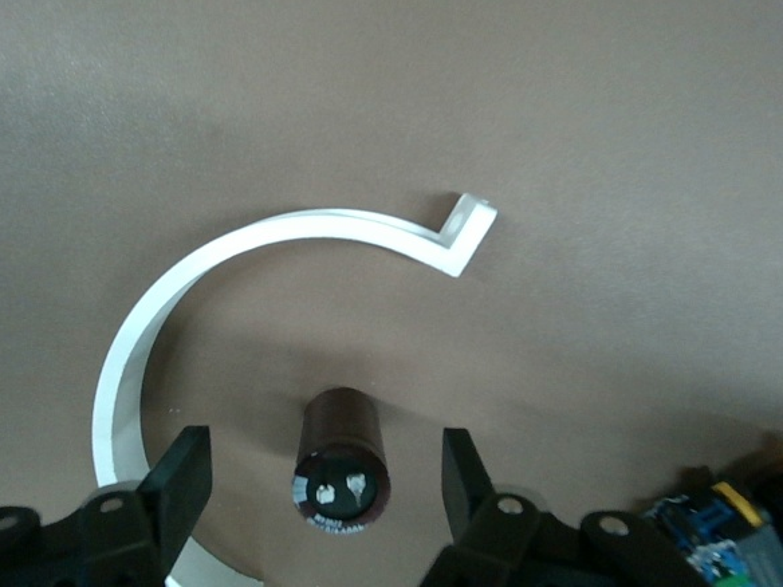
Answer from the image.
Q1. Should you shift left or right to be lined up with the white curved clip at pixel (x=164, y=295)? Return JSON.
A1. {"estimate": "left"}

Q2. The gripper needs to line up with the capacitor at pixel (x=342, y=468); what side-to-side move does that take, in cm? Return JSON. Count right as positive.
A2. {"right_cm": 0.6}

Q3. Please tell me how far I should go up or down in the end effector's frame to center on the white curved clip at pixel (x=164, y=295). (in cm) Return JSON. Use signs: + is up.
A3. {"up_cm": 5.5}

